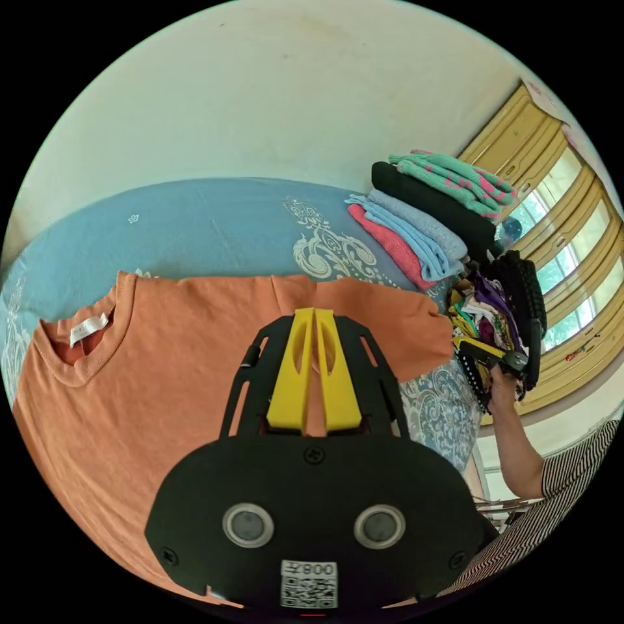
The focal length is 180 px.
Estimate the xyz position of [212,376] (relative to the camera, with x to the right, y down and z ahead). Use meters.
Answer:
(-0.163, 0.094, 0.257)

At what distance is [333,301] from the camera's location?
0.414 m

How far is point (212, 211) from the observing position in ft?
1.362

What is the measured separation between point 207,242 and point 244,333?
9.87 inches

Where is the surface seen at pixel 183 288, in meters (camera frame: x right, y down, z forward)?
(-0.240, -0.054, 0.283)

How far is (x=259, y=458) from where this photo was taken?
46 millimetres

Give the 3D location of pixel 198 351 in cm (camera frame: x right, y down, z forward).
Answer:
(-19.0, 5.7, 26.2)

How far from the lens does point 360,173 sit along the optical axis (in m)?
0.803

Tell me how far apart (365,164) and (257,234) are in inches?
31.73

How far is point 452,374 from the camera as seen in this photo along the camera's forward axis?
547mm

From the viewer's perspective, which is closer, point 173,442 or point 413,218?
point 173,442

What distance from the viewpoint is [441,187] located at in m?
0.421

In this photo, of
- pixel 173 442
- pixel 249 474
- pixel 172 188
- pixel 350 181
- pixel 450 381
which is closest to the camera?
pixel 249 474

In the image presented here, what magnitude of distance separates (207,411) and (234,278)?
0.810ft

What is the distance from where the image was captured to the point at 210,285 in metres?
0.312

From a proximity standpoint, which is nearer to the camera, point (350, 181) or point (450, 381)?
point (450, 381)

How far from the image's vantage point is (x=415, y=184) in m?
0.490

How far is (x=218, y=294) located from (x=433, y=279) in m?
0.655

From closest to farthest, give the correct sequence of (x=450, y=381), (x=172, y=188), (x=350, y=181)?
1. (x=172, y=188)
2. (x=450, y=381)
3. (x=350, y=181)

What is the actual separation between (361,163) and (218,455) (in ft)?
3.743

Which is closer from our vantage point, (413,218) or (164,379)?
(164,379)

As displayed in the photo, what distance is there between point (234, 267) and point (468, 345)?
849 millimetres

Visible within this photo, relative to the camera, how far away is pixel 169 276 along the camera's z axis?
0.296 meters
